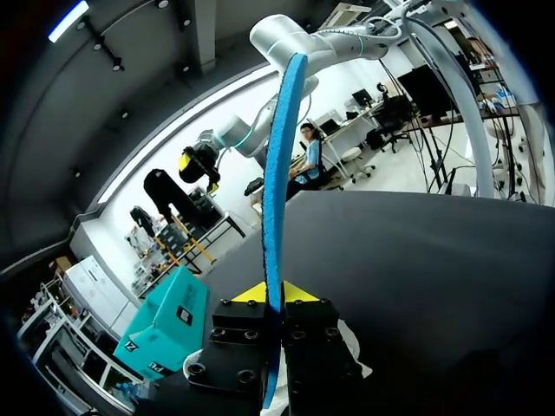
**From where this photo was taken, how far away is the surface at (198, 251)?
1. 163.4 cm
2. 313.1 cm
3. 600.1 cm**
2

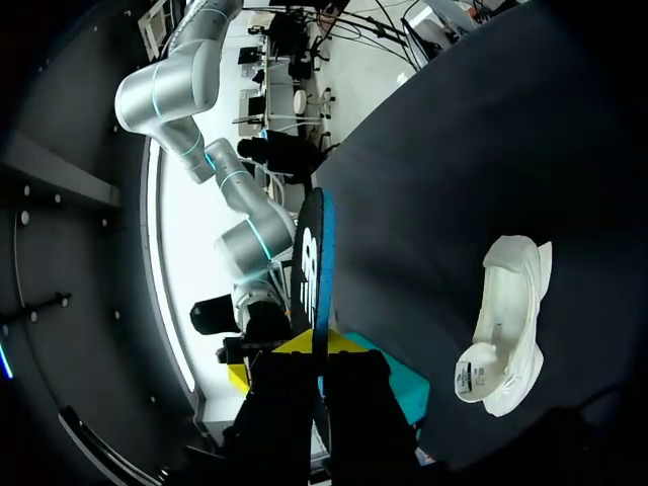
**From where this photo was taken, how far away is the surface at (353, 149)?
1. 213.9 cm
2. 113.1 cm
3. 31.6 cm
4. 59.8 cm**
4

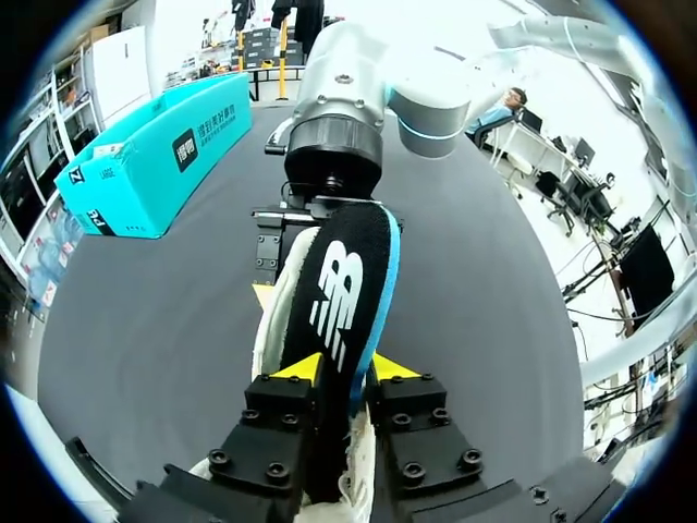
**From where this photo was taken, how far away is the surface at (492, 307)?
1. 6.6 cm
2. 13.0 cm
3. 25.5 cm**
3

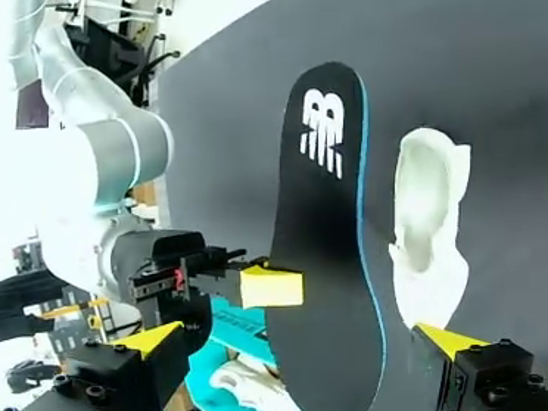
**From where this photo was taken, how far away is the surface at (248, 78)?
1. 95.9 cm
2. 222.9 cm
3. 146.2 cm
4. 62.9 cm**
4

